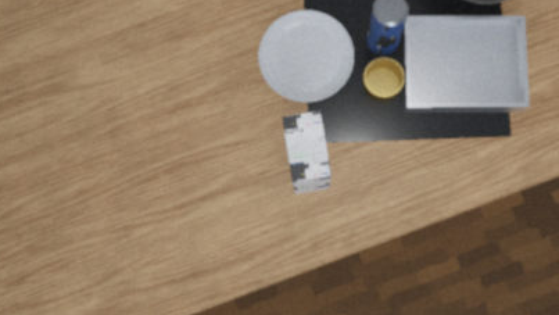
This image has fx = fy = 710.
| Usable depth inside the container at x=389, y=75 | 38 mm |
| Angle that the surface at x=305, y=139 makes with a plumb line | 90 degrees |
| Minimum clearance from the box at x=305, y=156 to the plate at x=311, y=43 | 46 mm |
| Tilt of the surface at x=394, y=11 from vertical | 90 degrees |
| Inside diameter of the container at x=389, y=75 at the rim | 59 mm |
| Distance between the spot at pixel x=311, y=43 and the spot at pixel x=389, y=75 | 138 mm |
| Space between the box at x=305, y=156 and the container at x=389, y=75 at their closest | 95 mm |
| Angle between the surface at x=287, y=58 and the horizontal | 0 degrees |
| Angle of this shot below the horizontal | 78 degrees |
